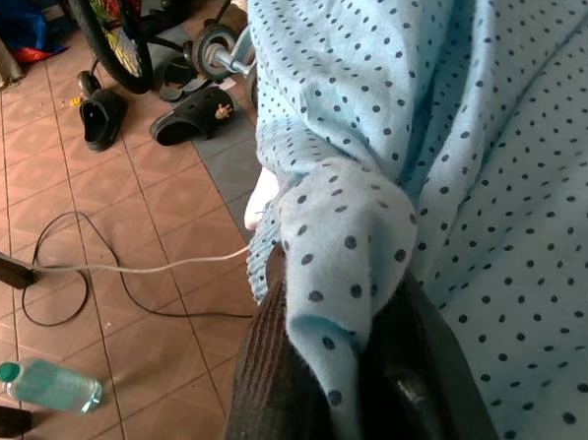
Pixel 335,424 is how far from the camera?
Answer: Maybe 0.058 m.
Could you estimate how far pixel 172,330 is from the camera?
Answer: It's roughly 0.881 m from the lens.
Which is farther from the spot the photo was taken from, pixel 482,308 or pixel 419,287?
Answer: Pixel 482,308 sits farther back.
Is pixel 211,172 farther from the camera than pixel 39,121, or is it the other way around?
Answer: Pixel 39,121 is further away.
Length of the straight line joining pixel 211,172 and pixel 126,213?
Answer: It comes to 0.249 m.
From the camera's point of view, is pixel 126,213 more than 2 m away? (Y/N)
Answer: N.
How much is the distance from pixel 39,121 to pixel 335,424?
Answer: It's about 1.626 m.
